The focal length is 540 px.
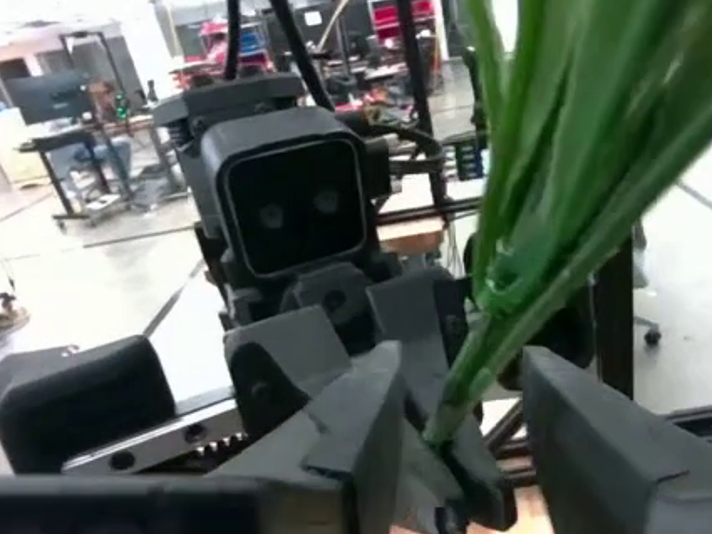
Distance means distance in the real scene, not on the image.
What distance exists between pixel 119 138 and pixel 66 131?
18.27 inches

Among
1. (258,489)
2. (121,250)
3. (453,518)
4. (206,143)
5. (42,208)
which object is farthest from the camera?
(42,208)

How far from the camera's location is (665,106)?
0.057 metres

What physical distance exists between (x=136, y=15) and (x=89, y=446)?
19.901 ft

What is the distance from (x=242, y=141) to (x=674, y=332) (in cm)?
260.2

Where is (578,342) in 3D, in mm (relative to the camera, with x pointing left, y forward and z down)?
(-92, 215, 31)

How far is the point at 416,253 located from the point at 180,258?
321.6cm

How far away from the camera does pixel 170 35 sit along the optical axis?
5.454 m

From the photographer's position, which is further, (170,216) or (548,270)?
(170,216)

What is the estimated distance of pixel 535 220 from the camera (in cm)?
7.5

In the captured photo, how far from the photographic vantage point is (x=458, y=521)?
0.115 metres

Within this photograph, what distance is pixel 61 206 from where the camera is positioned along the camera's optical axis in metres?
5.919

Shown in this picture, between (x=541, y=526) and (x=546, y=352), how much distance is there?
0.682 metres

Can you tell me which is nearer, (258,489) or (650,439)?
(258,489)

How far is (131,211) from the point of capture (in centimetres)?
588.9

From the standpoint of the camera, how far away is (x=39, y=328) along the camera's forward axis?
3826 mm

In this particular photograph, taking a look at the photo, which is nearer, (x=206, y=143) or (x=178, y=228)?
(x=206, y=143)

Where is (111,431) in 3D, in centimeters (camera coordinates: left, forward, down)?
(6.8, 16.0, 4.6)

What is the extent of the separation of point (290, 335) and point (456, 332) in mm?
47

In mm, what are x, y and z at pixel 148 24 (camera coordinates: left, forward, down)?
(1935, 5398, -2292)

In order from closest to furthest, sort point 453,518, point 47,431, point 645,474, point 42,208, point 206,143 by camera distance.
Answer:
1. point 645,474
2. point 453,518
3. point 47,431
4. point 206,143
5. point 42,208

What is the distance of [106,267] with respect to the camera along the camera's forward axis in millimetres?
4700

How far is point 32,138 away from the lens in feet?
18.361
